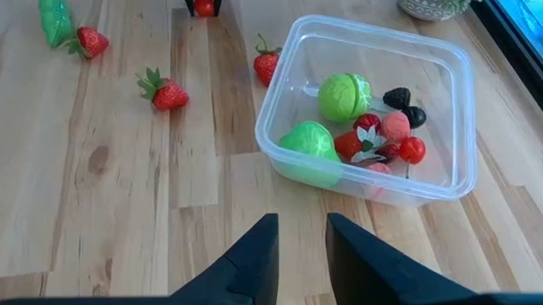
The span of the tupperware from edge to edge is 17.3 centimeters.
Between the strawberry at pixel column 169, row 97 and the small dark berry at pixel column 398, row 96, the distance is 22.7 centimeters.
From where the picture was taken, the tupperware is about 36.0 centimeters away.
